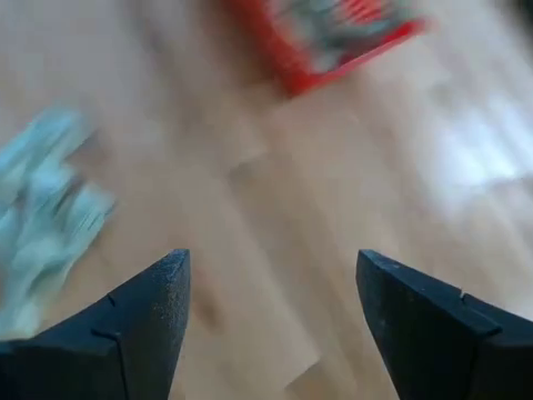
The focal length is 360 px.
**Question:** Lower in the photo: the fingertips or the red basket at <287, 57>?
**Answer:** the fingertips

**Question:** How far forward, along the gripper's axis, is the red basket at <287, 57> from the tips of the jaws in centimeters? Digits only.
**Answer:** 16.3

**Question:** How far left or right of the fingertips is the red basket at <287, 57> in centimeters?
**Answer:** 1.8 right

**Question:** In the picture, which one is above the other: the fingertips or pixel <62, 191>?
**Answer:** pixel <62, 191>

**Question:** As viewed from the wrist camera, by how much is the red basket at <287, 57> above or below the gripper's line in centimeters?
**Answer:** 6.2 up

